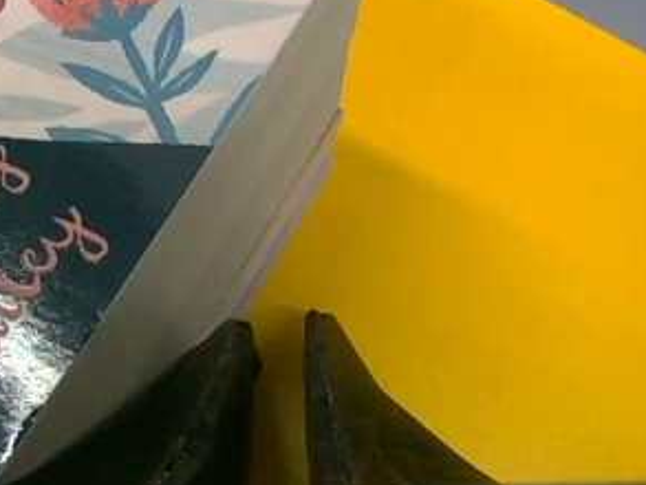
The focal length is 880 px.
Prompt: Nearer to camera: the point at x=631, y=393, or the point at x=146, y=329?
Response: the point at x=146, y=329

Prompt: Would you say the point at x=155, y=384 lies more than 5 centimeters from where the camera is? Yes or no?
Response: yes

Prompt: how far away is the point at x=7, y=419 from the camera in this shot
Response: about 7.5 centimeters

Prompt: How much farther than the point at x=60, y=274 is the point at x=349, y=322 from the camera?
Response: about 6.8 centimeters

